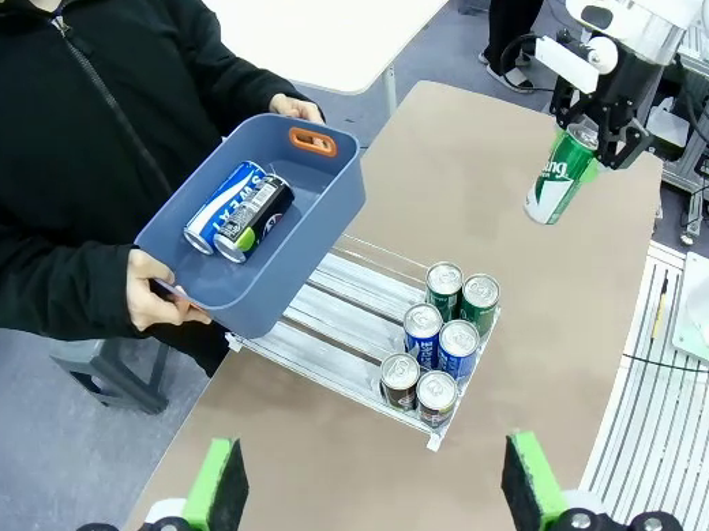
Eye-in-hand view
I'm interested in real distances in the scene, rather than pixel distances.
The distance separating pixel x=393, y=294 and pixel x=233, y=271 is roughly 293 mm.
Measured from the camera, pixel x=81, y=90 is 536 mm away.
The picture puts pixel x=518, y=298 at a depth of 787 mm.
